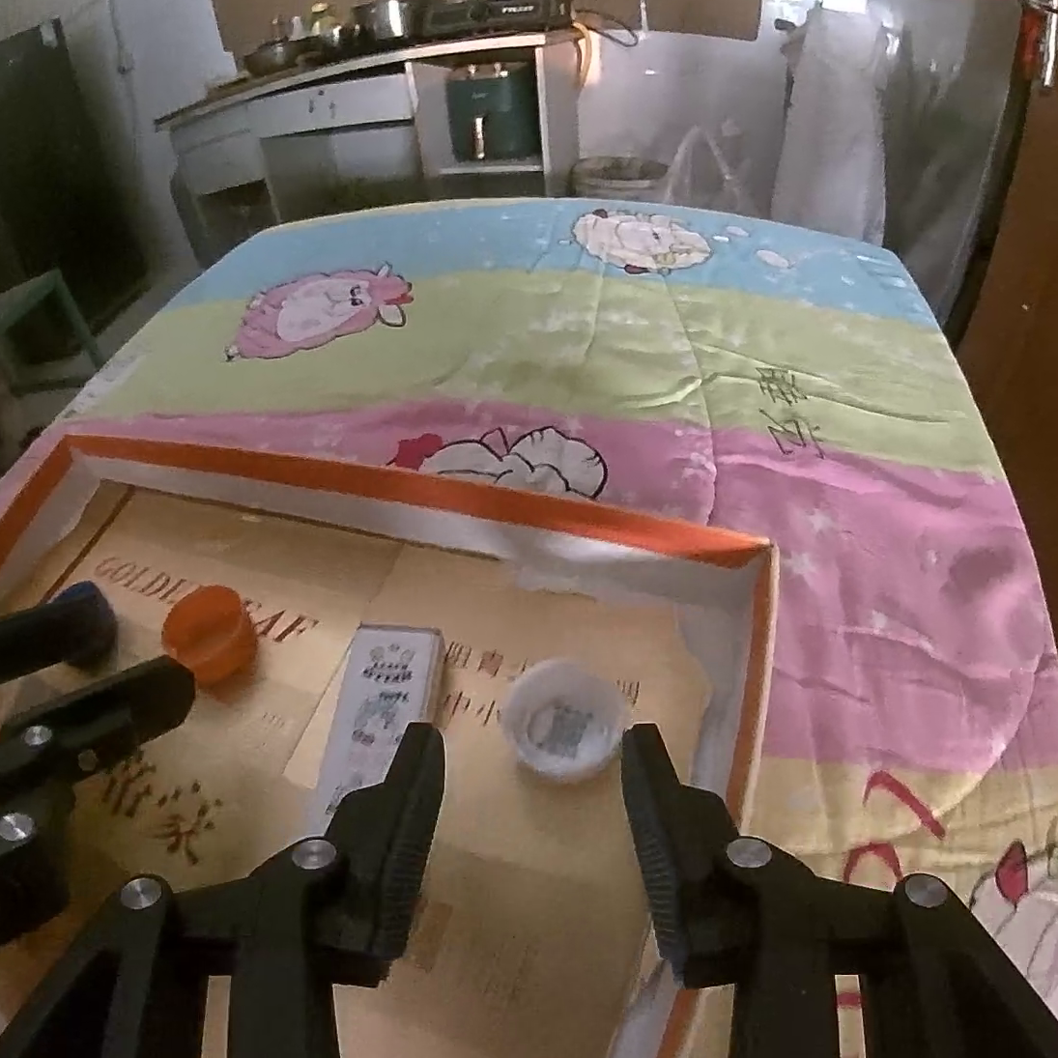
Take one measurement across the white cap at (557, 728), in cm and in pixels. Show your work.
Actual size ≈ 3.0 cm
Endpoints: (531, 773), (590, 674)
Size in the image = √((590 - 531)² + (773 - 674)²) = 115 px
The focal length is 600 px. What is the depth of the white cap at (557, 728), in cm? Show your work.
Distance from the camera = focal length · actual size / size in the image = 600 · 3.0 / 115 = 15.7 cm
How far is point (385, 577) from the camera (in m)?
0.18
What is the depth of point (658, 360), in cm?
24.6
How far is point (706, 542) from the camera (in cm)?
15.1
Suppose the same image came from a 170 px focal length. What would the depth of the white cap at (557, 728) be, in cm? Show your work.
Distance from the camera = focal length · actual size / size in the image = 170 · 3.0 / 115 = 4.4 cm
